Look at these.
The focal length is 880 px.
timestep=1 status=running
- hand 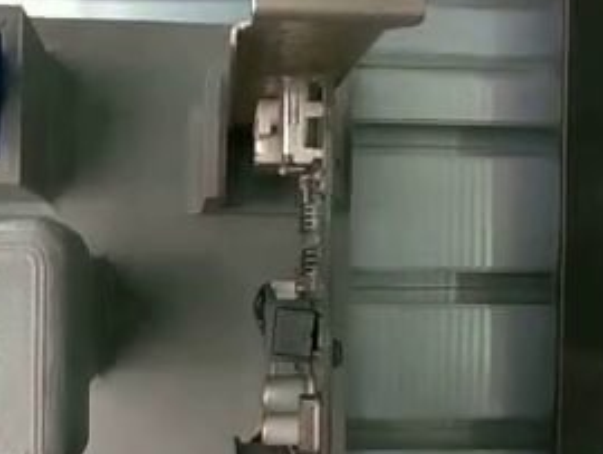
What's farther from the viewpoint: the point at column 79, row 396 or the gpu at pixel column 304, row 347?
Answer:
the gpu at pixel column 304, row 347
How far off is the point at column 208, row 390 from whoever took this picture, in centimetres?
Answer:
22.3 cm
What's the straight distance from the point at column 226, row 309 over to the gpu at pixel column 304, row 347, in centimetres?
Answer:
8.2 cm
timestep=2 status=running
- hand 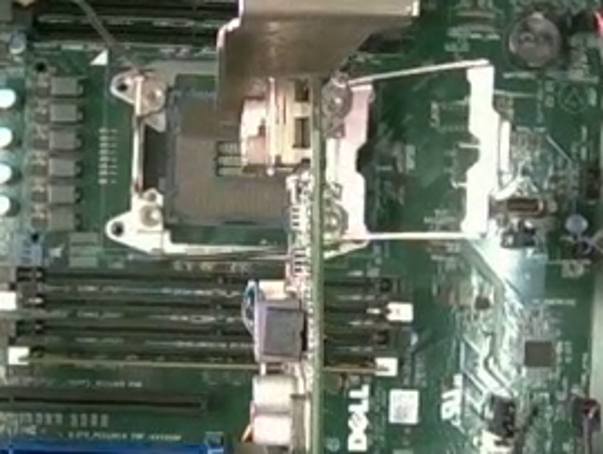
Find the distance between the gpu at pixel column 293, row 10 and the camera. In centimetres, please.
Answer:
12.0 cm
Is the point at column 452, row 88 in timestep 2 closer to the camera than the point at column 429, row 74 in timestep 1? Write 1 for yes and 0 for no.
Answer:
0
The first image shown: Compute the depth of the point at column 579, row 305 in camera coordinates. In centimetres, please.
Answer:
22.6 cm
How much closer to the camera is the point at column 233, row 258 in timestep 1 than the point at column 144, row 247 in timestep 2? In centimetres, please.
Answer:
11.4 cm
